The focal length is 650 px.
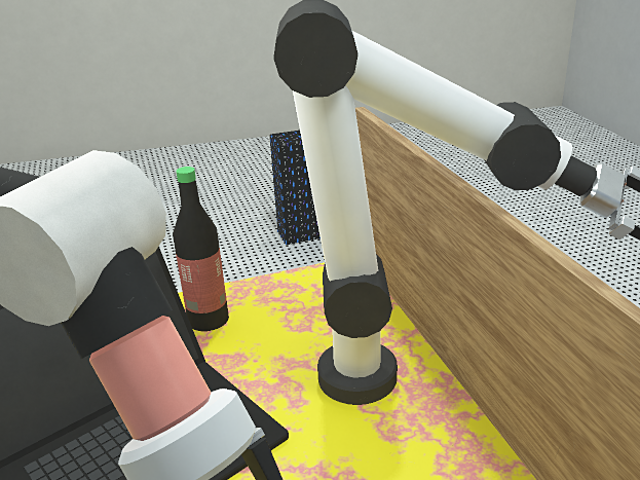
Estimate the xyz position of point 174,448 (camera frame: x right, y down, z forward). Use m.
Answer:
(-0.081, 0.117, 0.366)

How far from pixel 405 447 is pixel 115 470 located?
402 mm

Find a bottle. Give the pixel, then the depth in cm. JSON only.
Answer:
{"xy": [198, 258], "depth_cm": 112.1}

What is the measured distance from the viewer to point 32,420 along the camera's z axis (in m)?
0.942

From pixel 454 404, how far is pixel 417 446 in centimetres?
10.7

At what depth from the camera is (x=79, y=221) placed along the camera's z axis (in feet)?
1.198

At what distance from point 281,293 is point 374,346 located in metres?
0.347

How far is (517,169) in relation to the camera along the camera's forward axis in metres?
0.889

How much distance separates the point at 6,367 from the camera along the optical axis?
0.933 m

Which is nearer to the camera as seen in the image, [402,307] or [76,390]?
[76,390]

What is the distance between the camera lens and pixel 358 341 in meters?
0.972

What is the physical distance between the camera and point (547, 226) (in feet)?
9.239

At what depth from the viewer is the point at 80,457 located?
36.25 inches

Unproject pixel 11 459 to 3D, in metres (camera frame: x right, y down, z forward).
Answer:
(-0.428, 0.307, 0.923)

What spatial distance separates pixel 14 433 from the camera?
3.046 ft

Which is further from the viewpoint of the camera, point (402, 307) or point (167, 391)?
point (402, 307)

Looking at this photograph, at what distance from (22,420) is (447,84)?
0.752m
